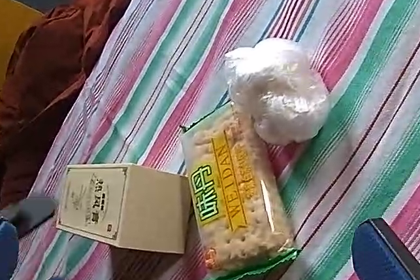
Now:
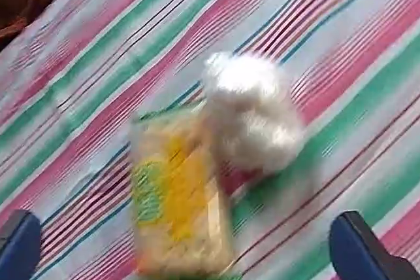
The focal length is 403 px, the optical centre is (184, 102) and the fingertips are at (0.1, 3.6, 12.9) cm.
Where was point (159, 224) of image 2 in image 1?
[216, 220]
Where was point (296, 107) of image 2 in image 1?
[318, 74]
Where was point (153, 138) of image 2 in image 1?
[200, 142]
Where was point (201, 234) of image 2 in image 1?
[254, 219]
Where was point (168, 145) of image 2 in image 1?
[214, 145]
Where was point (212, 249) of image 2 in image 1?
[267, 231]
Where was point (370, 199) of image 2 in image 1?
[404, 141]
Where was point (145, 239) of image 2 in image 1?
[208, 238]
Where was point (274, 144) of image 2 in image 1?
[298, 117]
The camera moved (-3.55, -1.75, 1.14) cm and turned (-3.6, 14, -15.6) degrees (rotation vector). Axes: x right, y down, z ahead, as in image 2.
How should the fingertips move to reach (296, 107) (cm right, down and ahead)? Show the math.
In image 1: (318, 74)
Lens distortion: small
Without the rotation = (318, 74) rotated by (3.6, -14, 15.6) degrees = (222, 73)
Parallax in x = 222 - 296 = -74 px
Pixels from centre = 222 - 184 = 38 px
Depth = (focal length * move right - pixels from centre * move ahead) / parallax = (403 * (-3.55) - 38 * 1.14) / (-74) = (-1430.65 - 43.32) / (-74) = -1473.97 / (-74) = 19.9 cm
Right of the camera ≈ 5.7 cm
Down from the camera ≈ 0.2 cm
From the fingertips = (right, down, depth) - fingertips = (5.7, 0.2, 19.9) - (0.1, 3.6, 12.9) = (5.6, -3.4, 7.0) cm
Would the fingertips close on that exact spot? no
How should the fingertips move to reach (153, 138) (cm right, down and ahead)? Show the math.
In image 1: (200, 142)
Lens distortion: small
Without the rotation = (200, 142) rotated by (3.6, -14, 15.6) degrees = (93, 107)
Parallax in x = 93 - 153 = -60 px
Pixels from centre = 93 - 184 = -91 px
Depth = (focal length * move right - pixels from centre * move ahead) / parallax = (403 * (-3.55) - (-91) * 1.14) / (-60) = (-1430.65 - (-103.74)) / (-60) = -1326.91 / (-60) = 22.1 cm
Right of the camera = (x - centre x) * depth / focal length = (153 - 184) * 22.1 / 403 = -1.7 cm
Down from the camera = (y - centre y) * depth / focal length = (138 - 102) * 22.1 / 403 = 2.0 cm
From the fingertips = (right, down, depth) - fingertips = (-1.7, 2.0, 22.1) - (0.1, 3.6, 12.9) = (-1.8, -1.6, 9.2) cm
Would the fingertips close on that exact spot? no
